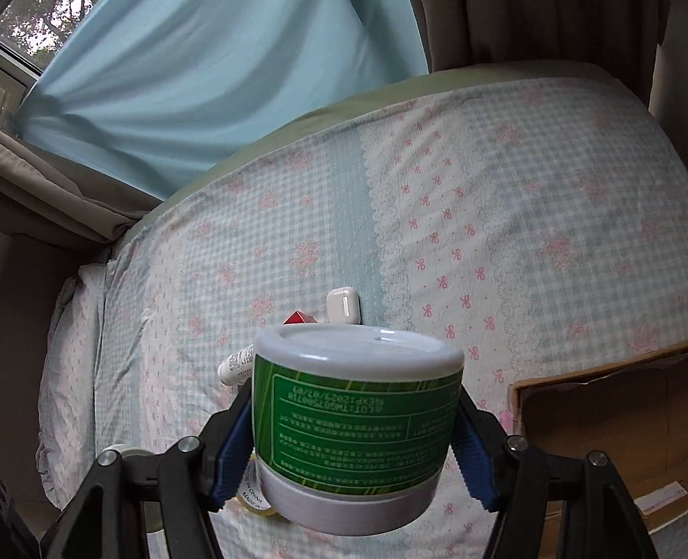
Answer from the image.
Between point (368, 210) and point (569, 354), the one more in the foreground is point (569, 354).
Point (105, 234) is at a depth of 82.0 cm.
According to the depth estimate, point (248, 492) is 34.9 cm from the camera.
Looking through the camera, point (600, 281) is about 26.4 cm away.
